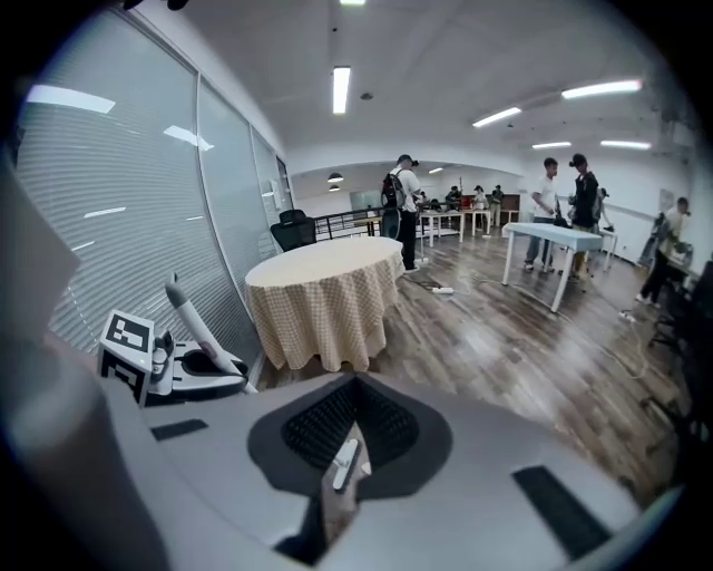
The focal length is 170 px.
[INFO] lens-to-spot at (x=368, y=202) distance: 534.8cm
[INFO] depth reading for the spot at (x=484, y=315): 132.3cm
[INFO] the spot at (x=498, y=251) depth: 276.5cm
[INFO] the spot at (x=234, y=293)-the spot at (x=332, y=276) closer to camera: the spot at (x=332, y=276)
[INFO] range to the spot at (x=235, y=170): 113.1cm
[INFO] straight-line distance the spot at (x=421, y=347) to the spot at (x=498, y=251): 310.7cm
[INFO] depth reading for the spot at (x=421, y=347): 116.9cm
